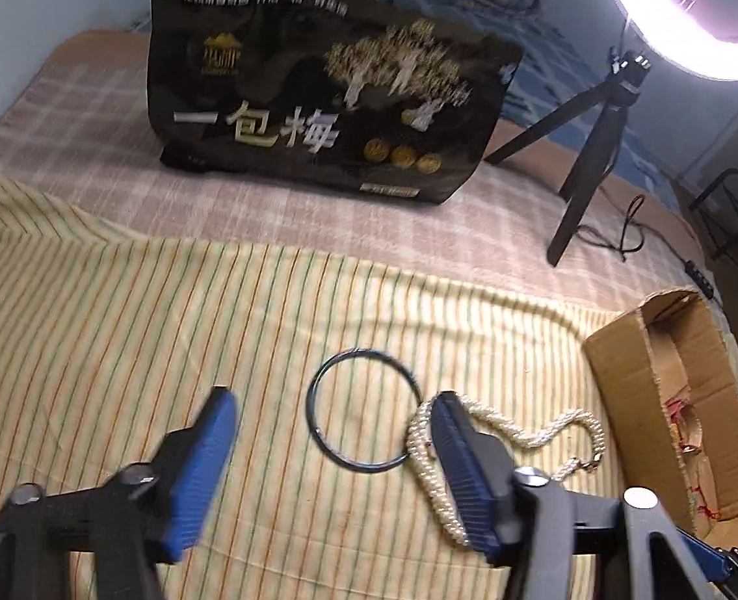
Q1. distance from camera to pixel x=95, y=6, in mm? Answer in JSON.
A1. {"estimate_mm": 301}

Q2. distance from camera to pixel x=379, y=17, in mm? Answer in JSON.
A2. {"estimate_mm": 191}

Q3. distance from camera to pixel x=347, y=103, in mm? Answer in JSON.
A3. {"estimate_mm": 239}

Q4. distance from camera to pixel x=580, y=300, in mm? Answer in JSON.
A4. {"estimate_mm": 327}

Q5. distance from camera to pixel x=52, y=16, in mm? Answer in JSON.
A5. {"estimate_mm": 237}

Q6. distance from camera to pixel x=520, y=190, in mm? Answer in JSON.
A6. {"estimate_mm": 381}

